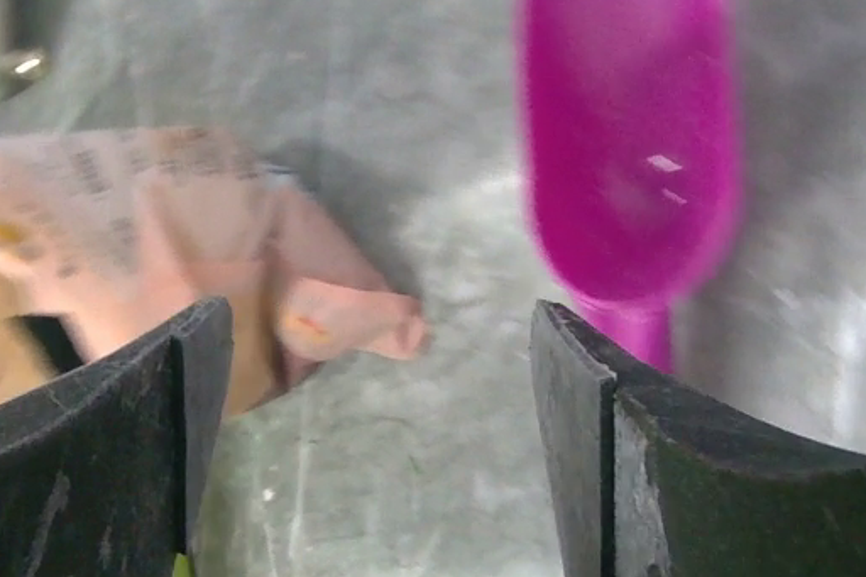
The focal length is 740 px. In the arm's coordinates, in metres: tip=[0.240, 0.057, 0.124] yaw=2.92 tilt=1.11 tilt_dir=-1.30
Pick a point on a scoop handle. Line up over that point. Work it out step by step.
Scoop handle: at (633, 325)
Spot straight below the gripper: (653, 290)
Offset right in the picture: about 0.010 m, ignoring height (the point only appears left of the landing spot because of the viewpoint)
Offset up in the picture: about -0.008 m
Picture right, in the arm's axes = (cos(yaw), sin(yaw)) = (cos(2.92), sin(2.92)) = (-0.976, 0.220)
Picture up, in the arm's axes = (-sin(yaw), cos(yaw)) = (-0.220, -0.976)
Move = offset right * picture right + offset up * picture up = 0.010 * (-0.976, 0.220) + (-0.008) * (-0.220, -0.976) = (-0.008, 0.010) m
Target = tip + move = (0.240, 0.057) + (-0.008, 0.010) = (0.232, 0.067) m
Distance to move = sqrt((-0.008)^2 + 0.010^2) = 0.013 m
Lined up already (within 0.02 m)? 0.013 < 0.02, so yes
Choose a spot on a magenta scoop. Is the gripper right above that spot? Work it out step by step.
Magenta scoop: at (628, 98)
Spot straight below the gripper: (653, 290)
Offset right in the picture: about 0.003 m
Offset up in the picture: about 0.059 m
Picture right, in the arm's axes = (cos(yaw), sin(yaw)) = (cos(2.92), sin(2.92)) = (-0.976, 0.220)
Picture up, in the arm's axes = (-sin(yaw), cos(yaw)) = (-0.220, -0.976)
Move = offset right * picture right + offset up * picture up = 0.003 * (-0.976, 0.220) + 0.059 * (-0.220, -0.976) = (-0.016, -0.057) m
Target = tip + move = (0.240, 0.057) + (-0.016, -0.057) = (0.224, 0.000) m
Distance to move = sqrt((-0.016)^2 + (-0.057)^2) = 0.059 m
Lined up (within 0.02 m)? 0.059 >= 0.02, so no
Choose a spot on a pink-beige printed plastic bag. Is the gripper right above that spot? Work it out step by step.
Pink-beige printed plastic bag: at (90, 229)
Spot straight below the gripper: (653, 290)
Offset right in the picture: about -0.158 m
Offset up in the picture: about 0.020 m
Picture right, in the arm's axes = (cos(yaw), sin(yaw)) = (cos(2.92), sin(2.92)) = (-0.976, 0.220)
Picture up, in the arm's axes = (-sin(yaw), cos(yaw)) = (-0.220, -0.976)
Move = offset right * picture right + offset up * picture up = -0.158 * (-0.976, 0.220) + 0.020 * (-0.220, -0.976) = (0.150, -0.054) m
Target = tip + move = (0.240, 0.057) + (0.150, -0.054) = (0.390, 0.003) m
Distance to move = sqrt(0.150^2 + (-0.054)^2) = 0.159 m
Lined up (within 0.02 m)? 0.159 >= 0.02, so no
